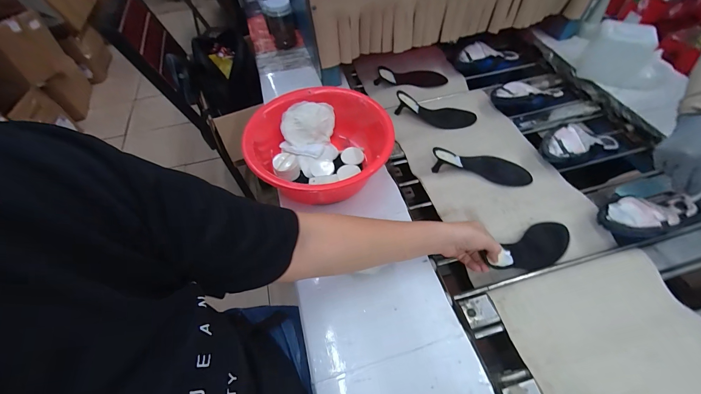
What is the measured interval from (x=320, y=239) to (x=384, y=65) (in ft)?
2.282

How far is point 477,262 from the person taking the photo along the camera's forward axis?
519 mm

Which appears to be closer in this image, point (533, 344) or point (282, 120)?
point (533, 344)

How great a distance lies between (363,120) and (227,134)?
544 mm

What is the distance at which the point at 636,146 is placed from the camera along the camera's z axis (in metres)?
0.698

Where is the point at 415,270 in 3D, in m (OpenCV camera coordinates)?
(0.111, 0.126, 0.507)

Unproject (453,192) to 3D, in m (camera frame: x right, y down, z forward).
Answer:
(0.227, -0.010, 0.651)

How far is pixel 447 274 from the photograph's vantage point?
2.676ft

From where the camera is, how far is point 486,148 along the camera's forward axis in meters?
0.724

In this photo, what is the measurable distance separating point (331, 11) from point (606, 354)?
0.821m

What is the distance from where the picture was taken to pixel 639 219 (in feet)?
1.750

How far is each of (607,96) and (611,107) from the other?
1.34 inches

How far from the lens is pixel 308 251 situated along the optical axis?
37.6 centimetres

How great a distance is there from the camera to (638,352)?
453 mm

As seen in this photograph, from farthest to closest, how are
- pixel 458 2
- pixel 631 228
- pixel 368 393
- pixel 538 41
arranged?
pixel 538 41, pixel 458 2, pixel 631 228, pixel 368 393

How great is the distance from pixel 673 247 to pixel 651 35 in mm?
528

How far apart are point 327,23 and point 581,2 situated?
29.44 inches

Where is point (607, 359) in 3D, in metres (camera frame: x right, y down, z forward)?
(0.391, 0.247, 0.451)

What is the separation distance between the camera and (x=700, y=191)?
51.3cm

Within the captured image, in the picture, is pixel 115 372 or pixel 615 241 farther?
pixel 615 241

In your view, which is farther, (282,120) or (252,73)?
(252,73)

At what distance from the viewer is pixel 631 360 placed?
1.469ft

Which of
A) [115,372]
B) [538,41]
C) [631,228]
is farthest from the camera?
[538,41]
